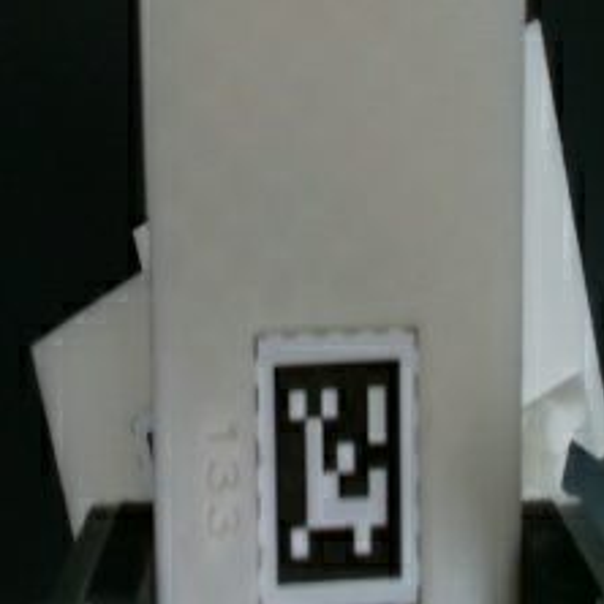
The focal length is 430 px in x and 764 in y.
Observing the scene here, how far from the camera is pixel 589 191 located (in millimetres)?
230

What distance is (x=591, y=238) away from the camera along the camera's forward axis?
233 millimetres

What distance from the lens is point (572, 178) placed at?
229 millimetres

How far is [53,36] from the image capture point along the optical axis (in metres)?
0.214

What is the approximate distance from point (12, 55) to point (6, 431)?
111mm

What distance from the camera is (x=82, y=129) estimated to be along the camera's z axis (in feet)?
0.721

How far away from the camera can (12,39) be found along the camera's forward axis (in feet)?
0.699

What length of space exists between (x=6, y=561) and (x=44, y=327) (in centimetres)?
8.0

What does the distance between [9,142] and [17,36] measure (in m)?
0.030

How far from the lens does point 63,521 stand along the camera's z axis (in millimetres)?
238

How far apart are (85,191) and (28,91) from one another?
0.125ft

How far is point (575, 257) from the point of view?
234mm

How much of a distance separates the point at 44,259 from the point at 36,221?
0.038 ft

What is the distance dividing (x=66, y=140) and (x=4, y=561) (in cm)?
13.8

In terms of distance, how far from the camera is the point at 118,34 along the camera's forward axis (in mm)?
215

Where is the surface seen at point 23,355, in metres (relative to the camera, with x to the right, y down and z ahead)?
(-0.148, 0.016, 0.230)

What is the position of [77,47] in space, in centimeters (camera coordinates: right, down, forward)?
(-11.2, -7.1, 21.5)

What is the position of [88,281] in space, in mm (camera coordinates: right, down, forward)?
(-112, -6, 227)
